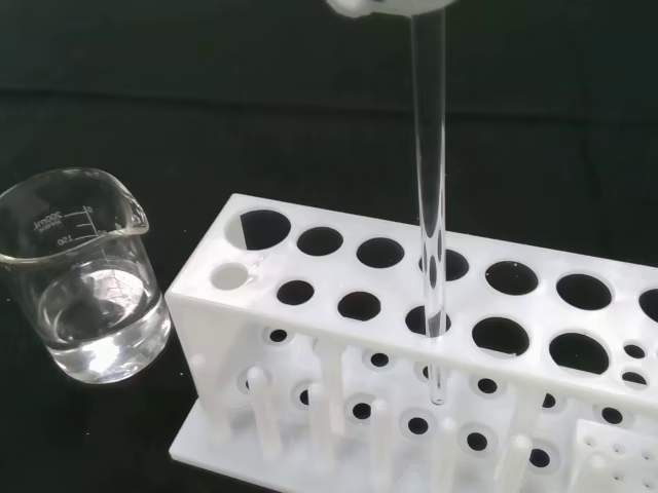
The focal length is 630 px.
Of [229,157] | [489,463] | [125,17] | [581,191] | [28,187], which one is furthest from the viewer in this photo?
[125,17]

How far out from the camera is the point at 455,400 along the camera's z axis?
317 millimetres

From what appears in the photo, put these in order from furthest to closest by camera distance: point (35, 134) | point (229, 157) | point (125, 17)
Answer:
point (125, 17), point (35, 134), point (229, 157)

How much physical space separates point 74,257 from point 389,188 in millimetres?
234

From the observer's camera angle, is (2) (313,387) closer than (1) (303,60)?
Yes

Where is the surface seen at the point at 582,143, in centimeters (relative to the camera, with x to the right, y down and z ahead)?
(18.8, -7.8, 47.5)

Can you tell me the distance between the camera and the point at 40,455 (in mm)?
312

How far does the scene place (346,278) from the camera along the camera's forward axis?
267 mm

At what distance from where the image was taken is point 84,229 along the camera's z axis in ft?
1.12

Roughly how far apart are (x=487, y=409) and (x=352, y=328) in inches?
4.24

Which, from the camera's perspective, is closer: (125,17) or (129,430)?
(129,430)

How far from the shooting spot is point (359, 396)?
32.2 centimetres

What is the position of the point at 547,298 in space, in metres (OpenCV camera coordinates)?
(0.087, 0.021, 0.254)

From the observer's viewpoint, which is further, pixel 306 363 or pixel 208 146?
pixel 208 146

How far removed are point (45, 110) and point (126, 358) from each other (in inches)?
11.92

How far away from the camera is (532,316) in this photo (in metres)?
0.25

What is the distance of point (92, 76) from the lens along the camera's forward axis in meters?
0.58

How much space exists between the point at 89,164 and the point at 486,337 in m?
0.32

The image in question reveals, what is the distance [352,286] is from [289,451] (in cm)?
9.5

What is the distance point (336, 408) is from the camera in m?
0.29

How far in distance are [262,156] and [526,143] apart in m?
0.20

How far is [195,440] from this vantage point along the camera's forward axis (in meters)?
0.31

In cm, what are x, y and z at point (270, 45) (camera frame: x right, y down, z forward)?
(-5.9, -19.5, 60.8)
